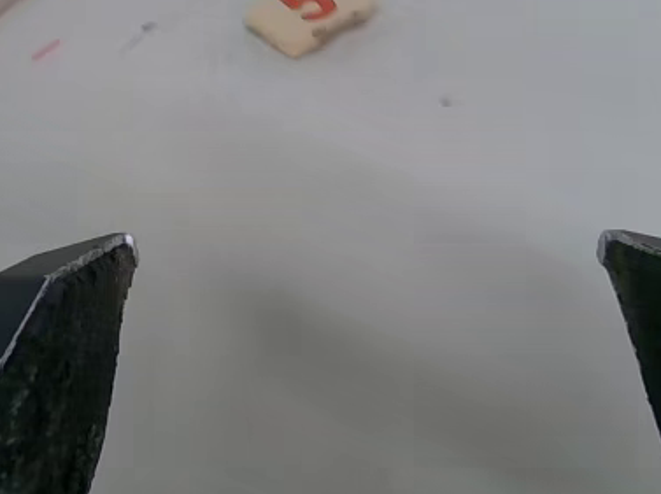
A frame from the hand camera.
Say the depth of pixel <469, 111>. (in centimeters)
18.1cm, roughly.
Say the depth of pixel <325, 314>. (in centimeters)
13.7cm, roughly.
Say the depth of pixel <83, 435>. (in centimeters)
7.9cm, roughly.
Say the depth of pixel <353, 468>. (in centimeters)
11.7cm, roughly.
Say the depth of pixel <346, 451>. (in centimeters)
11.9cm, roughly.
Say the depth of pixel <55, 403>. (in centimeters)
7.2cm, roughly.
